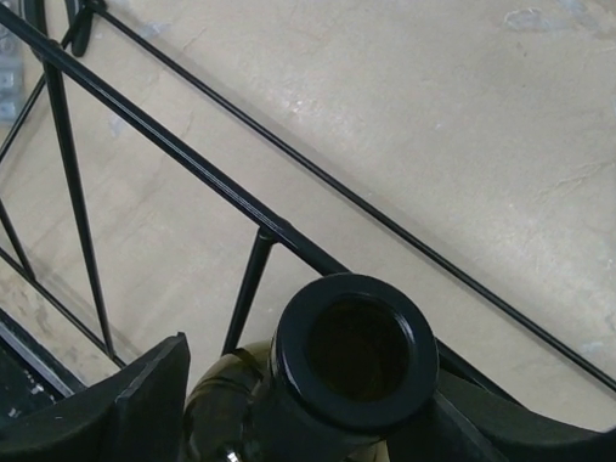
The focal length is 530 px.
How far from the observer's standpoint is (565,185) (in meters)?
0.30

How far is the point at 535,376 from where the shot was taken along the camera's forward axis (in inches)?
12.33

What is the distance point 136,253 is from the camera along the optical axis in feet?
1.24

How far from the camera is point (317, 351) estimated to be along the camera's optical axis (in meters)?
0.10

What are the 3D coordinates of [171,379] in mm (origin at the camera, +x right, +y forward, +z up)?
(-30, 115, -32)

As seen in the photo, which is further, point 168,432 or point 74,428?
point 168,432

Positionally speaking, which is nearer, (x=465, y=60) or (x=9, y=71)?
(x=465, y=60)

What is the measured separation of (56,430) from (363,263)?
271 millimetres

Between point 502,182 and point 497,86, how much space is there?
5.6 cm

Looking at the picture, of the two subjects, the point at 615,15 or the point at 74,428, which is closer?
the point at 74,428

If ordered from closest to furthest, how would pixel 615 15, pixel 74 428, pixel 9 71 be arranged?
pixel 74 428 < pixel 615 15 < pixel 9 71

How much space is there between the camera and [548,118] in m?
0.30

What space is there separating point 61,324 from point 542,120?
14.28 inches

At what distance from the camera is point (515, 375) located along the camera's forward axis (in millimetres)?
316

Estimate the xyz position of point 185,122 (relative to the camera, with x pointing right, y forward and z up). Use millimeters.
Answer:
(-85, 361, 75)

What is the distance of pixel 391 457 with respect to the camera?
0.12 metres

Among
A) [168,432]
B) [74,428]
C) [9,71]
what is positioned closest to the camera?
[74,428]

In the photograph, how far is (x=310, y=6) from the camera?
0.33 m

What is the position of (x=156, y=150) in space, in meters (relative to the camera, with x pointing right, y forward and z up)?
(-0.108, 0.367, 0.057)

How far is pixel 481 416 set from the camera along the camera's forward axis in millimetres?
82

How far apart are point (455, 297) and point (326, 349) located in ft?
0.76

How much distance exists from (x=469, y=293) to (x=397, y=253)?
0.05 m

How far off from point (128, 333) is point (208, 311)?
0.223 ft
